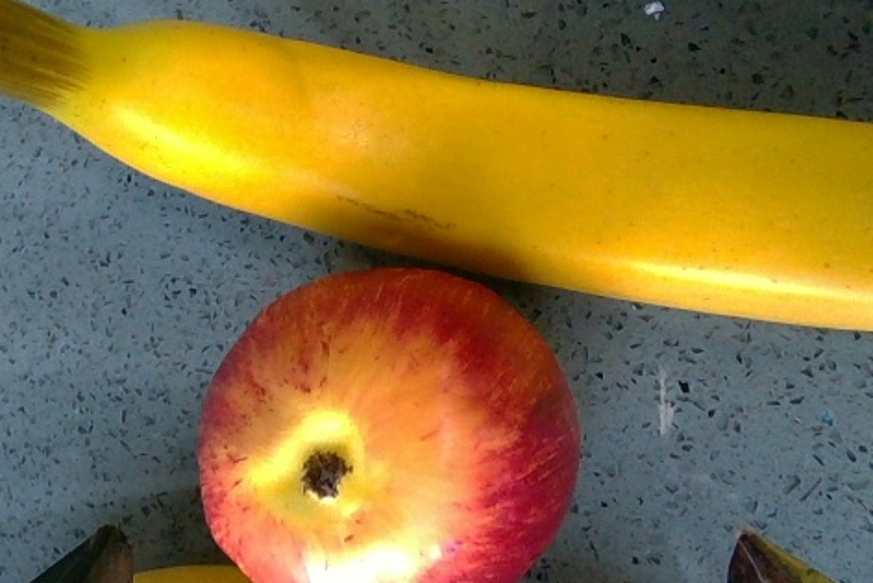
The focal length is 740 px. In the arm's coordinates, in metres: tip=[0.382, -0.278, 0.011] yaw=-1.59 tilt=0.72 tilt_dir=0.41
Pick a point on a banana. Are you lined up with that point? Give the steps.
Banana: at (746, 213)
Spot straight below the gripper: (444, 546)
Offset right in the image: about 0.049 m
Offset up in the image: about 0.058 m
Image right, in the arm's axes = (cos(yaw), sin(yaw)) = (cos(-1.59), sin(-1.59)) = (-0.019, -1.000)
Image up, in the arm's axes = (-sin(yaw), cos(yaw)) = (1.000, -0.019)
Move = offset right * image right + offset up * image up = 0.049 * (-0.019, -1.000) + 0.058 * (1.000, -0.019) = (0.057, -0.050) m
Target = tip + move = (0.382, -0.278) + (0.057, -0.050) = (0.439, -0.328) m
Distance to move = sqrt(0.057^2 + (-0.050)^2) = 0.076 m
Lined up (within 0.02 m)? 0.076 >= 0.02, so no
